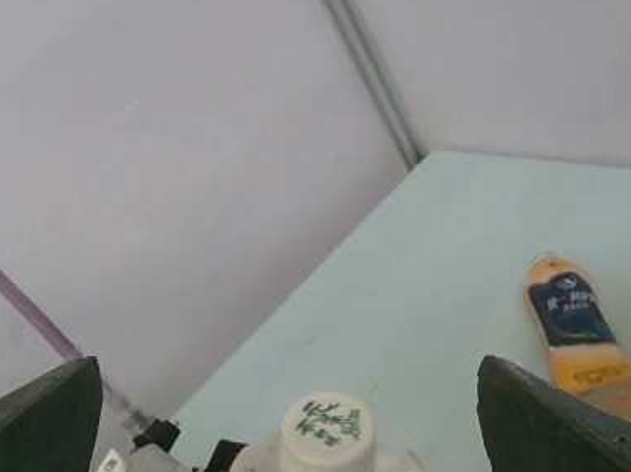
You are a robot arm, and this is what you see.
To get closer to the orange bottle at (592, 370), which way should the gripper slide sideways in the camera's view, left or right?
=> right
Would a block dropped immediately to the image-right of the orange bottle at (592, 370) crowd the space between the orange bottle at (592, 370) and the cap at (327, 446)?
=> no
